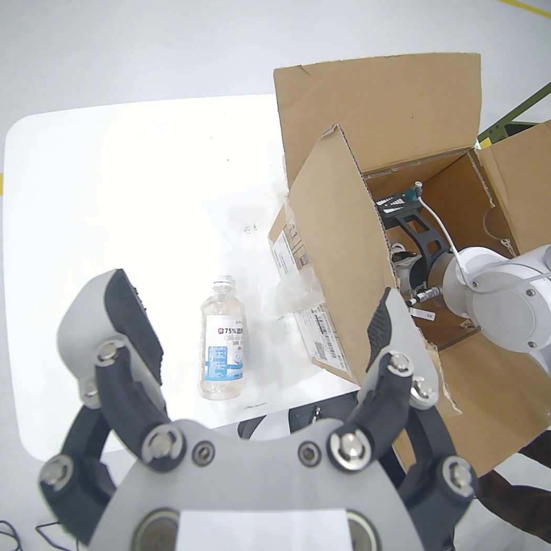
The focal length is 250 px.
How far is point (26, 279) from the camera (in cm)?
38.2
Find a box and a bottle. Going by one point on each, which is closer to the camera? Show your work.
Box: pixel (369, 127), depth ≈ 26.7 cm
Bottle: pixel (223, 327), depth ≈ 35.9 cm
Compare the depths: 26.7 < 35.9
Closer to the camera: box
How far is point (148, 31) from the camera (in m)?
1.200
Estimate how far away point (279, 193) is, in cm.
47.0
